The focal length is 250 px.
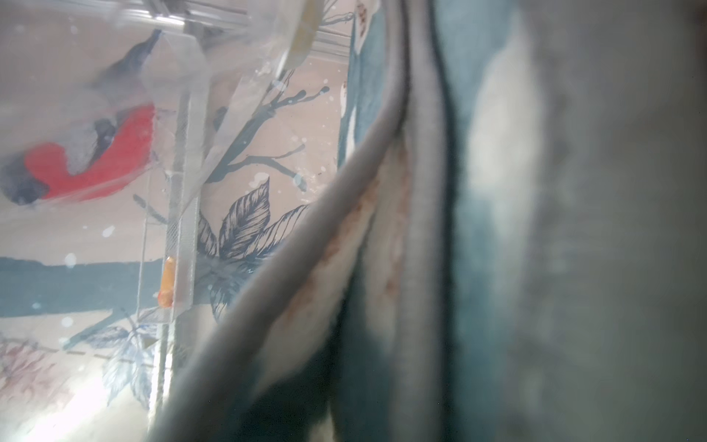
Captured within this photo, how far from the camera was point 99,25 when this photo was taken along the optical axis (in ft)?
1.591

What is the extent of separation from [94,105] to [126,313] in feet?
1.252

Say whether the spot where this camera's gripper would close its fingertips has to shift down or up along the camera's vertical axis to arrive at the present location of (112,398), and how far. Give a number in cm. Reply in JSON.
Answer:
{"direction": "down", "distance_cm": 26.3}

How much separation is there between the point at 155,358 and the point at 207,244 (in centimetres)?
21.7

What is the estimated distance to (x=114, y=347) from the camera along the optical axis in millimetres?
468

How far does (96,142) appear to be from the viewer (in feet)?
1.569

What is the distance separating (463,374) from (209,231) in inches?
21.93

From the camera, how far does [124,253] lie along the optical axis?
1.573 feet

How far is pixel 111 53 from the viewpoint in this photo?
0.488 metres

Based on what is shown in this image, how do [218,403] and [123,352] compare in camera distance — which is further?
[123,352]

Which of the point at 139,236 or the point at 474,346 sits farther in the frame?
the point at 139,236

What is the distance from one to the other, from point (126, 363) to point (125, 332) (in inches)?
2.13

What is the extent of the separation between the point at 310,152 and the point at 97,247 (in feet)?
1.467

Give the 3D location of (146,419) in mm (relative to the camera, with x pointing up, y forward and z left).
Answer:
(-358, 472, 398)

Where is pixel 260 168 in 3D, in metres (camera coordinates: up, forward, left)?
(0.102, 0.545, 0.206)

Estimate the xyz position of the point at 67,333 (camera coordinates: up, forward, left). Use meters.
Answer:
(-0.197, 0.453, 0.526)

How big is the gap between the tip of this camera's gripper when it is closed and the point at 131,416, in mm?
637

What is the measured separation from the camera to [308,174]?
56.8 centimetres

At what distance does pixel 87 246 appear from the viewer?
46.7cm

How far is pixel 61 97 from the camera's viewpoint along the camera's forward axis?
468mm

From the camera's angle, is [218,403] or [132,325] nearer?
[218,403]

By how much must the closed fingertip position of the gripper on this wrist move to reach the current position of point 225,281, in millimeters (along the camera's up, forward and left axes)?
(-73, 420, 270)

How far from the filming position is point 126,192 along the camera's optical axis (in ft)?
1.593

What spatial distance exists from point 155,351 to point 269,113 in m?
0.495

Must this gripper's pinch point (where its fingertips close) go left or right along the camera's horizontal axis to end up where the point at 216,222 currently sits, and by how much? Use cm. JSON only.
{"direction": "left", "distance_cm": 29.0}
